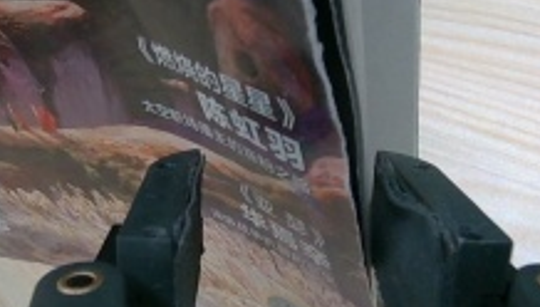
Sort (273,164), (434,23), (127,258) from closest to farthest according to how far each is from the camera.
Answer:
(127,258)
(273,164)
(434,23)

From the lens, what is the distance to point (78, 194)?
173 millimetres

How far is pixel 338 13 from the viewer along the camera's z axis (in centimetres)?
6.8

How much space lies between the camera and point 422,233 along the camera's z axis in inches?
3.09

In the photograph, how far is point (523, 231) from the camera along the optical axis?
0.202 metres

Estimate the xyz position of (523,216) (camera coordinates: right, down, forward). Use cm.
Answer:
(9.5, 2.4, 20.6)

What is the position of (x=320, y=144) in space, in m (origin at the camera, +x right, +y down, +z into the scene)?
(0.008, -0.001, 0.082)

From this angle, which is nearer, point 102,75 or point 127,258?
point 127,258

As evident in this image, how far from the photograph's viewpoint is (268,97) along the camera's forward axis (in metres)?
0.083

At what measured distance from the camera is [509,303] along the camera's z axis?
7.1cm

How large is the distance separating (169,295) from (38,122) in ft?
0.339

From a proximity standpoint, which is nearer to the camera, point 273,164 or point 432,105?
point 273,164

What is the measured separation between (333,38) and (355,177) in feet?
0.078

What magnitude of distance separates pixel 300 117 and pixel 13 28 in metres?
0.075

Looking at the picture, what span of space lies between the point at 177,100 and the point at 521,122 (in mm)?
187

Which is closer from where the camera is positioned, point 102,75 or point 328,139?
point 328,139

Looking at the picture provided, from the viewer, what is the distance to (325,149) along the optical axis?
0.271 ft

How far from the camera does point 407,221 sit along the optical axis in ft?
0.271

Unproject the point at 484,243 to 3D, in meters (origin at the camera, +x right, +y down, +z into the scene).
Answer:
(0.027, 0.012, 0.071)

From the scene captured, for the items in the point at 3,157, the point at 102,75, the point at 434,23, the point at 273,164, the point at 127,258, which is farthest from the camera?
the point at 434,23

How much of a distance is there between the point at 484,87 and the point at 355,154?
0.200 meters

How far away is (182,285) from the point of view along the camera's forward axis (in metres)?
0.076

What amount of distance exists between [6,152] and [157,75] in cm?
10.2
